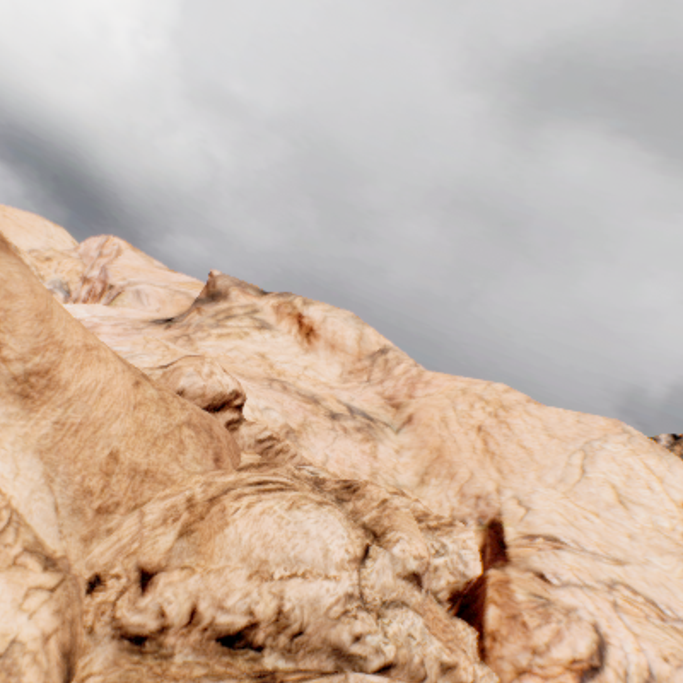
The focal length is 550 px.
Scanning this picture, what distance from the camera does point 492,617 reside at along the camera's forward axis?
14.8 metres

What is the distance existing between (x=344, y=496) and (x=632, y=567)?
32.4 ft

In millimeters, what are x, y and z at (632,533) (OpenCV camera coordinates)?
(9509, 6449, 18943)

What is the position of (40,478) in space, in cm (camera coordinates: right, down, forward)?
(-567, 259, 949)

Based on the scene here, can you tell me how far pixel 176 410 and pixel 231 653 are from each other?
5808 millimetres

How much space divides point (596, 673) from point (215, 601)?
10059 millimetres

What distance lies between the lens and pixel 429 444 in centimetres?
2427

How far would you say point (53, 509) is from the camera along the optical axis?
9.57 metres

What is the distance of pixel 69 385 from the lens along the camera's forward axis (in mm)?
10331

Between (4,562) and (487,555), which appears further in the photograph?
(487,555)

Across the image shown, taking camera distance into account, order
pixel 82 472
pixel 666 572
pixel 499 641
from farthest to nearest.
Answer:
pixel 666 572, pixel 499 641, pixel 82 472

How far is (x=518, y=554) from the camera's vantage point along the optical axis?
671 inches

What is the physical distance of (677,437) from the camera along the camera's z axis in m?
76.5

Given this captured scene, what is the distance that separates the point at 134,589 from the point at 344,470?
1274 centimetres

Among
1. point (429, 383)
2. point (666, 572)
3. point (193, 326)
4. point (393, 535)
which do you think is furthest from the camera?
point (193, 326)

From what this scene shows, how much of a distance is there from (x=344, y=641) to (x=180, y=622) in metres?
2.81

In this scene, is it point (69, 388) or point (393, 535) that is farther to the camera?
point (393, 535)

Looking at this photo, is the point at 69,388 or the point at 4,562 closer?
the point at 4,562

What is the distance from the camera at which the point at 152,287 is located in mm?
41436

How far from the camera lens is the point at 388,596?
1067 centimetres

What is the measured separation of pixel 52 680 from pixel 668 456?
73.7ft

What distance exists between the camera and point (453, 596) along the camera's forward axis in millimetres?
13255

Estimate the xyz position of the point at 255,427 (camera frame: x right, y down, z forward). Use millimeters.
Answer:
(-2880, 2863, 17512)
